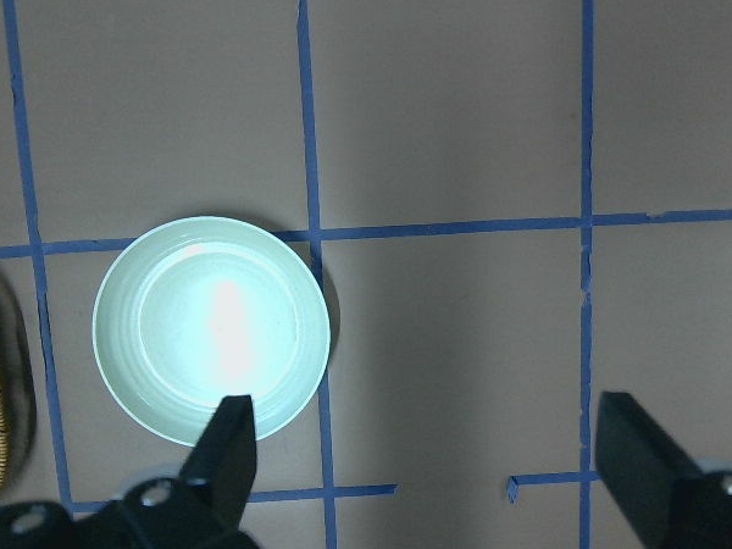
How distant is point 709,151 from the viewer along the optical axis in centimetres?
48.7

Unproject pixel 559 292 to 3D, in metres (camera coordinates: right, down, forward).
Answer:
(0.171, 0.016, 0.502)

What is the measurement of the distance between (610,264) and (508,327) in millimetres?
106

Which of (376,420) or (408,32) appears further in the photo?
(376,420)

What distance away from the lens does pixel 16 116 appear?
477 millimetres

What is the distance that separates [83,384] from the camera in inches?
20.05

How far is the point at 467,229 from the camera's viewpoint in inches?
19.41

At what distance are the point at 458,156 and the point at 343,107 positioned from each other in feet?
0.34

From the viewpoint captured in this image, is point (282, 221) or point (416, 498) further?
point (416, 498)

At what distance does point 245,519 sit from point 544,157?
0.42m

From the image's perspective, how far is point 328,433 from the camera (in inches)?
20.38

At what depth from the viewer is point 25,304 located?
19.64 inches

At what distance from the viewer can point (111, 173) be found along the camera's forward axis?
484 millimetres

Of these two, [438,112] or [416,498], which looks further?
[416,498]

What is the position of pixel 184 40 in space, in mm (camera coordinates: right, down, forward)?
(-148, -191, 470)

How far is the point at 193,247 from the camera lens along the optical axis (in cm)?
48.4

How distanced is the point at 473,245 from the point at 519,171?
7.4cm

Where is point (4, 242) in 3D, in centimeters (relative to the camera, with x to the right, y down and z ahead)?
(-30.6, -2.7, 49.1)

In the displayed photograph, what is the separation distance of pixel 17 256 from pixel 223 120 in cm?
21.1

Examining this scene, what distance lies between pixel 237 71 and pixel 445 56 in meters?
0.17

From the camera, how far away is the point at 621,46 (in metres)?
0.47
